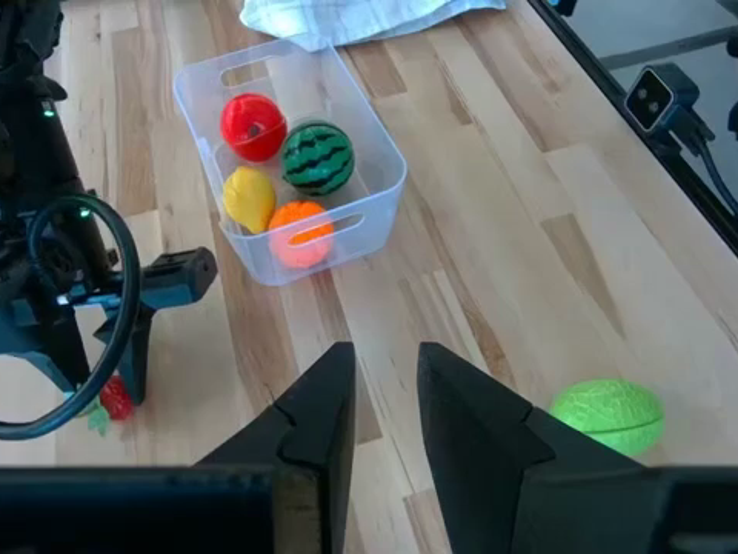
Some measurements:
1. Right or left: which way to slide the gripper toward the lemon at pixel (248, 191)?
left
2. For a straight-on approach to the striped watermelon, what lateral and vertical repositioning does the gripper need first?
left 0.04 m, up 0.02 m
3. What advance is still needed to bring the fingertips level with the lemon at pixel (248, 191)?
about 0.29 m
